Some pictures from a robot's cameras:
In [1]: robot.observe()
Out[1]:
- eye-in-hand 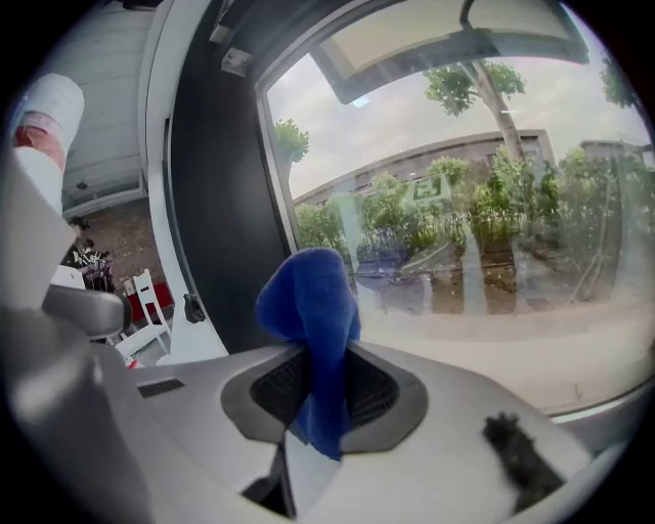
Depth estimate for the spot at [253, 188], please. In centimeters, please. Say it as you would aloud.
Eighteen centimetres.

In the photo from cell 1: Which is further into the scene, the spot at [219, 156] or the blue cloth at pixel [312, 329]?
The spot at [219, 156].

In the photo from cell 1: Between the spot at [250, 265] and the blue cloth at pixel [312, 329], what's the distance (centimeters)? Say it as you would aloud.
Fourteen centimetres.

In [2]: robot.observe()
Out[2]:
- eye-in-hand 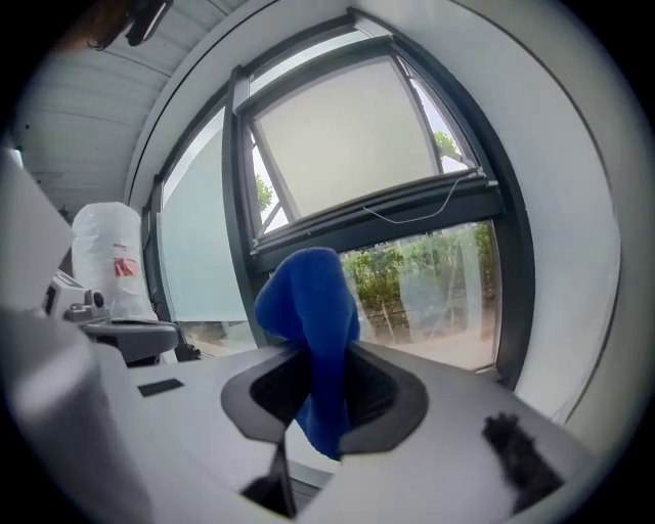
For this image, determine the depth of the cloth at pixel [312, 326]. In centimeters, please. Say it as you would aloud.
Nine centimetres.

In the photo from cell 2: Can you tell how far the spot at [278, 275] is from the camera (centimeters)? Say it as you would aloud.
Eleven centimetres.

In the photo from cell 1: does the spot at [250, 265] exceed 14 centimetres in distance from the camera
Yes.

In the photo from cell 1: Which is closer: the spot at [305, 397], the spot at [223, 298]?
The spot at [305, 397].

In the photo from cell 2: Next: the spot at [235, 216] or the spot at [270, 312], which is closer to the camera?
The spot at [270, 312].

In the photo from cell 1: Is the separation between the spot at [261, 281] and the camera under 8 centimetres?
No.

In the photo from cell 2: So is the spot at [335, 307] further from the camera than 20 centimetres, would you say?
No.

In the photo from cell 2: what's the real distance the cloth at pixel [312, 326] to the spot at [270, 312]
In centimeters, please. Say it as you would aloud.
Four centimetres.

